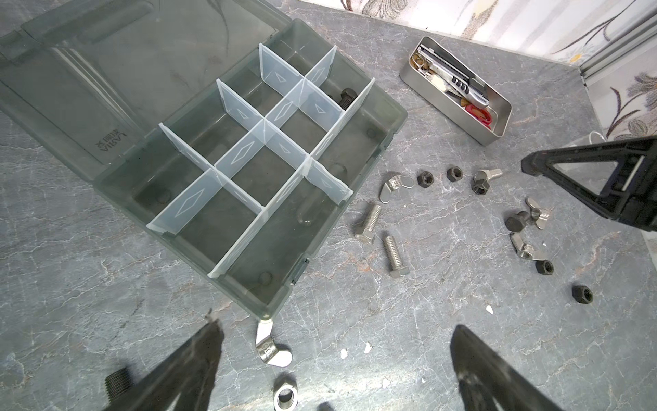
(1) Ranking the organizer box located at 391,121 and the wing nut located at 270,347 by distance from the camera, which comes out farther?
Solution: The organizer box
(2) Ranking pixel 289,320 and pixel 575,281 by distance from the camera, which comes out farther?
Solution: Pixel 575,281
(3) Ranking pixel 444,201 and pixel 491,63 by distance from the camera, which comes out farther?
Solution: Pixel 491,63
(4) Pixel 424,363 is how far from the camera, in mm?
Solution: Approx. 284 millimetres
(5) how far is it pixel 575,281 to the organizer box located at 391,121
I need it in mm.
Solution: Approx. 399 millimetres
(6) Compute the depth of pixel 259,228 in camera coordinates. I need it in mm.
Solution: Approx. 268 millimetres
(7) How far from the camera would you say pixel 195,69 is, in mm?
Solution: Approx. 302 millimetres
